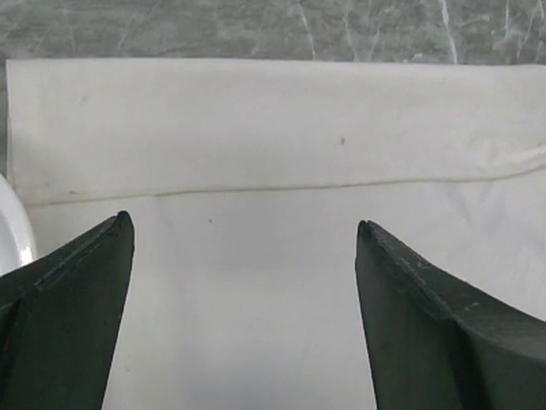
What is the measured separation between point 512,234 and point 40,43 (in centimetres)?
36.9

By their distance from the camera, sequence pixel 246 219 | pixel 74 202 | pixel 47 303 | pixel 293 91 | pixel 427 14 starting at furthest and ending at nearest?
pixel 427 14, pixel 293 91, pixel 246 219, pixel 74 202, pixel 47 303

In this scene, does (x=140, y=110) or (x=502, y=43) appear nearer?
(x=140, y=110)

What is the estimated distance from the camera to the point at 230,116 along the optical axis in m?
0.379

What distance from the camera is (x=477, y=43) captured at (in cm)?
44.3

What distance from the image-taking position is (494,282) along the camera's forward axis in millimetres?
401

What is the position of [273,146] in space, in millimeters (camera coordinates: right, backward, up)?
(0, -382, 42)

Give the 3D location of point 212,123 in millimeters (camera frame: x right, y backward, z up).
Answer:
(-42, -375, 58)

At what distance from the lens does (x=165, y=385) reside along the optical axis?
1.102 ft

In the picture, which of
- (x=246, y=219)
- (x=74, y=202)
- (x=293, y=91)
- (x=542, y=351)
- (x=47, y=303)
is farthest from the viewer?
(x=293, y=91)

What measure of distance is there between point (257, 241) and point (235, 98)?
103 mm

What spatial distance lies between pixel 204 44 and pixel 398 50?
0.155 metres

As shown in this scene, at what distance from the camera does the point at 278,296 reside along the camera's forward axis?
0.363 meters

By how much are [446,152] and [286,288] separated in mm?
164

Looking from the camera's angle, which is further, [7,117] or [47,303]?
[7,117]

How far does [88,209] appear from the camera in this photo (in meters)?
0.344

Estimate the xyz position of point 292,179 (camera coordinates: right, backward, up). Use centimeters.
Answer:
(1.3, -38.1, 1.8)

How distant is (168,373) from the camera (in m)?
0.338

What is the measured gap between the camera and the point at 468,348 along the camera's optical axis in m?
0.072

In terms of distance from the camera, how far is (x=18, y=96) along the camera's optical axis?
0.345 m

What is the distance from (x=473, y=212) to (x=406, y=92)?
4.11 inches

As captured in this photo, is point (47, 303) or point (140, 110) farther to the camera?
point (140, 110)

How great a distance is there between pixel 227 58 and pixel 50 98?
126 millimetres
